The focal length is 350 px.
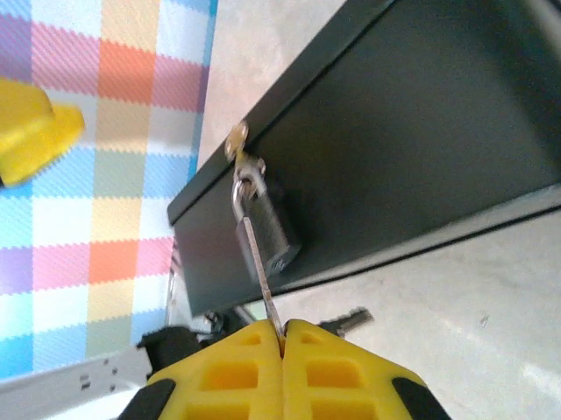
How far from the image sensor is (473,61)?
9.0 cm

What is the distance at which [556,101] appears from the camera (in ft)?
0.256

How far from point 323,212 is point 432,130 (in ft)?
0.164

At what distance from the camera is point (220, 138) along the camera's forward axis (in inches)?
22.14

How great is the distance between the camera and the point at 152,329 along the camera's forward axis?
76.9 cm

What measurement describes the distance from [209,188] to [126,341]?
675 mm

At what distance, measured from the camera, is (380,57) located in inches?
4.40

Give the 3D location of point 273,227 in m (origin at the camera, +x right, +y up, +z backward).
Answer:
(-0.001, -0.006, -0.141)

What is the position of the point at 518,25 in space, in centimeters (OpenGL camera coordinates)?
(6.0, 4.6, -8.5)

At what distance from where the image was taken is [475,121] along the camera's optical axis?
9.1cm

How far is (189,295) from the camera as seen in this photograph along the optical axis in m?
0.234

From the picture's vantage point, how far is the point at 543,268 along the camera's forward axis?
8.72 inches

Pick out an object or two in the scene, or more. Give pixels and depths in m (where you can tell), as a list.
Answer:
- hasp (237, 141): 0.170 m
- thin silver key (260, 272)
- box (403, 131): 0.107 m
- padlock (270, 231): 0.142 m

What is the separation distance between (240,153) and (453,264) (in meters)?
0.198

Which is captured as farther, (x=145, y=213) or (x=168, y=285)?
(x=168, y=285)

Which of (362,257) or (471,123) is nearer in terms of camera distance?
(471,123)

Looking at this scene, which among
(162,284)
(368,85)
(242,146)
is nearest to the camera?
(368,85)

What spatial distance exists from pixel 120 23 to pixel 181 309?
530 millimetres
